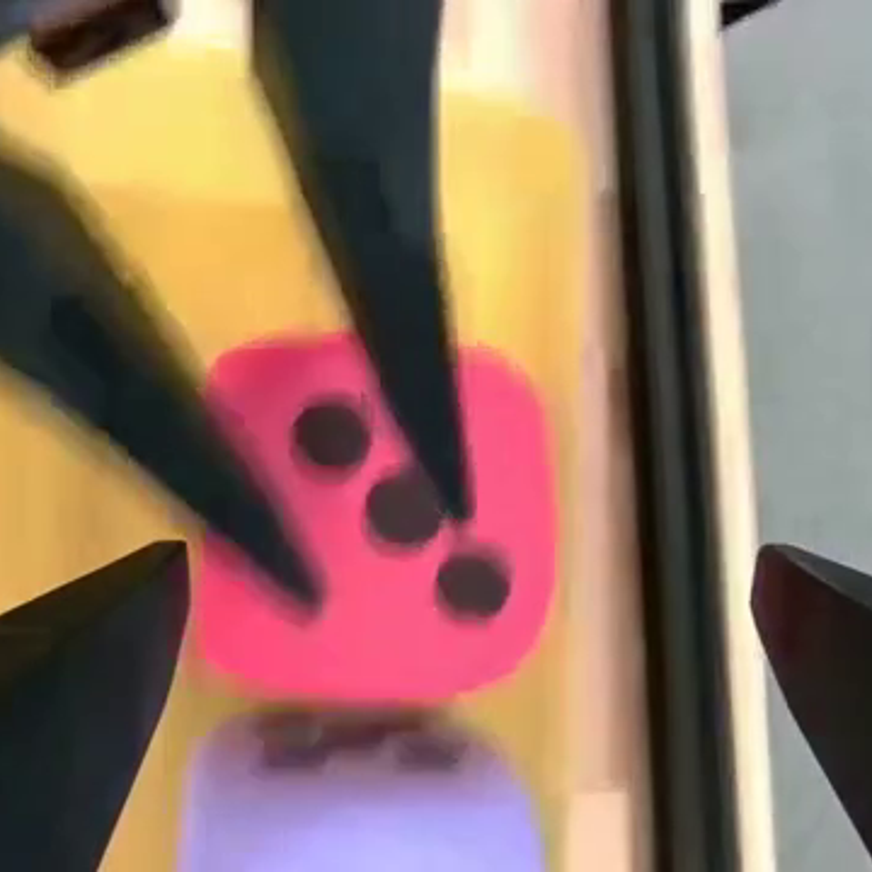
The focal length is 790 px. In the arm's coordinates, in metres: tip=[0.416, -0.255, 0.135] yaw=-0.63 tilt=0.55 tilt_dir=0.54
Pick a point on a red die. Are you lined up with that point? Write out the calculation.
Red die: at (369, 524)
Spot straight below the gripper: (389, 564)
Error right in the image ≈ -0.004 m
Error up in the image ≈ 0.008 m
Image right, in the arm's axes = (cos(yaw), sin(yaw)) = (cos(-0.63), sin(-0.63)) = (0.808, -0.589)
Image up, in the arm's axes = (-sin(yaw), cos(yaw)) = (0.589, 0.808)
Move = error right × image right + error up × image up = -0.004 × (0.808, -0.589) + 0.008 × (0.589, 0.808) = (0.001, 0.009) m
New position = tip + move = (0.416, -0.255) + (0.001, 0.009) = (0.417, -0.246) m
Length of the move = √(0.001² + 0.009²) = 0.009 m
Lined up (within 0.02 m)? 0.009 < 0.02, so yes
